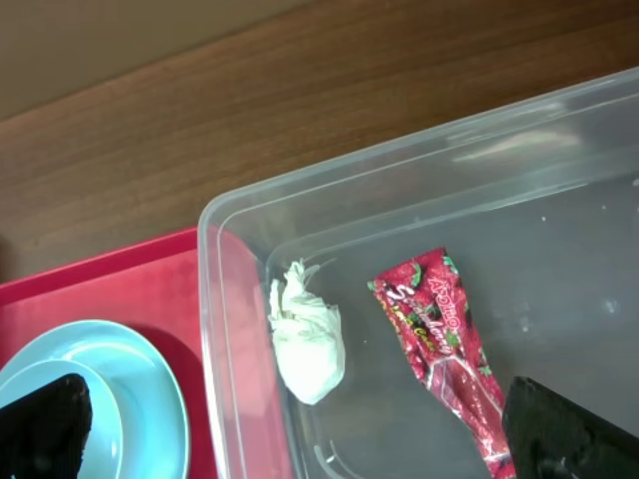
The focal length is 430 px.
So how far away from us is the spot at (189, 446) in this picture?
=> ~27.5 centimeters
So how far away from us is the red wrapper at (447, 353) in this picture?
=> ~26.7 centimeters
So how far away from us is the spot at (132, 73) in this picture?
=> ~44.5 centimeters
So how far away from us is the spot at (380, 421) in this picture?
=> ~27.5 centimeters
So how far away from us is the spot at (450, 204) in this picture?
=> ~30.5 centimeters
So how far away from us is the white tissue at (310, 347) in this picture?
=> ~26.3 centimeters
